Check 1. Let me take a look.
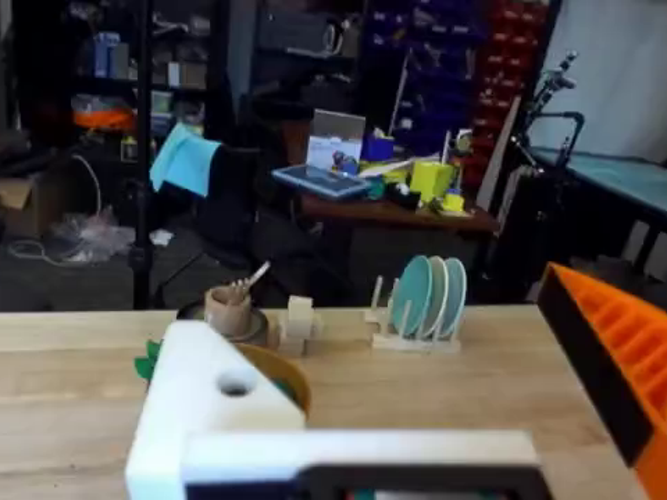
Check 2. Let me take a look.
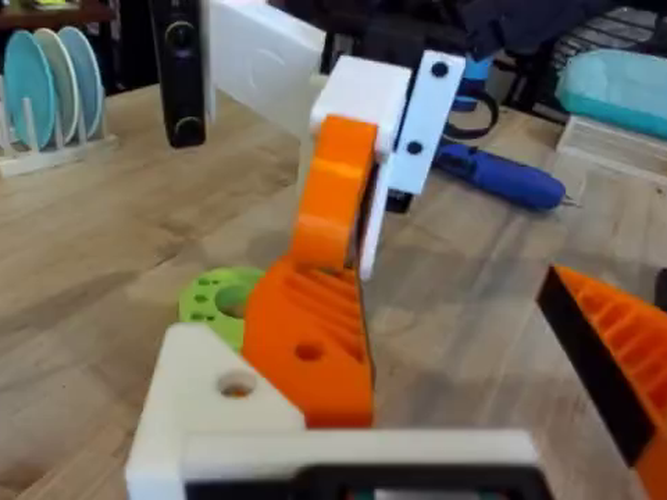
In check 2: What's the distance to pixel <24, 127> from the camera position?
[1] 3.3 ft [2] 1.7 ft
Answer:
[2] 1.7 ft
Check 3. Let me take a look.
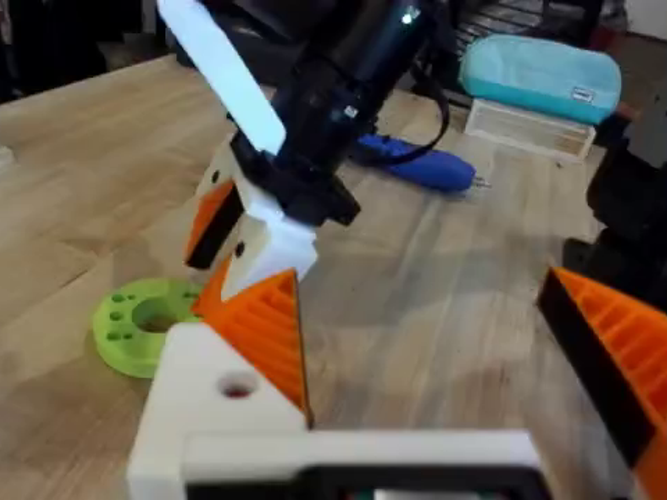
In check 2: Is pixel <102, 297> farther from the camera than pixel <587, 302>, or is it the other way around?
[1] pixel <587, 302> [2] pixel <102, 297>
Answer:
[2] pixel <102, 297>
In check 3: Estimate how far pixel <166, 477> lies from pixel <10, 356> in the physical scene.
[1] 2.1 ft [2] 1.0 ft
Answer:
[2] 1.0 ft
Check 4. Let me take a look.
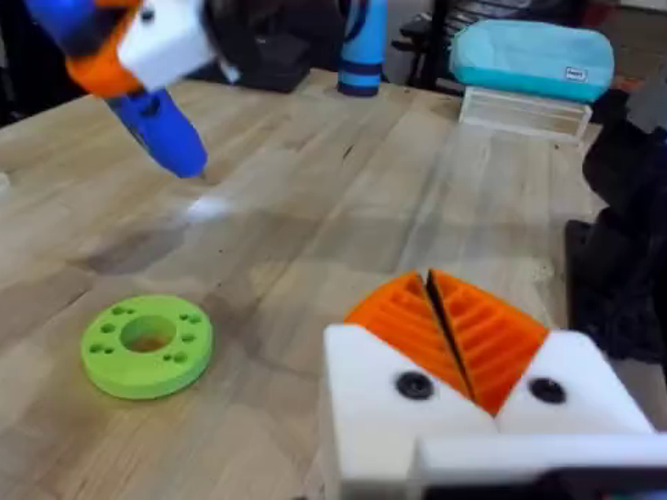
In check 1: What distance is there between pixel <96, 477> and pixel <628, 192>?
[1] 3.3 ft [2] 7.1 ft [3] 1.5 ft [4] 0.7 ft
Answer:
[2] 7.1 ft
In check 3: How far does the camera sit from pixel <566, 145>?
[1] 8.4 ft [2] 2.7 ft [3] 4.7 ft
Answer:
[2] 2.7 ft
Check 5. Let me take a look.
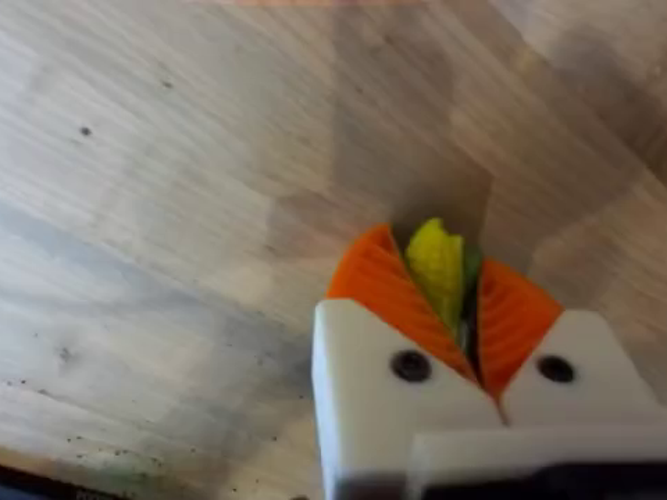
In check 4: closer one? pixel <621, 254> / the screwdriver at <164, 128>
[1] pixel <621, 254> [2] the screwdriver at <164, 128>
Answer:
[2] the screwdriver at <164, 128>
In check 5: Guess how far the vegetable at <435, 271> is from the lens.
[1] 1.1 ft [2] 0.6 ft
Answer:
[2] 0.6 ft
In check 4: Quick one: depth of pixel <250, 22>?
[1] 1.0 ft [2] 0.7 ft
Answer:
[1] 1.0 ft
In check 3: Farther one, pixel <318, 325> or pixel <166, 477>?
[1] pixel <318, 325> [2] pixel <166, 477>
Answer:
[1] pixel <318, 325>
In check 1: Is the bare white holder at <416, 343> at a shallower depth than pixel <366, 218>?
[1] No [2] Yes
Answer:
[2] Yes
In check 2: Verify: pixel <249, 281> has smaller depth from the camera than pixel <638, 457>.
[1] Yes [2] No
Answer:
[2] No
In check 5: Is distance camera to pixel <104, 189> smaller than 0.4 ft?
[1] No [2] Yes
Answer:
[1] No
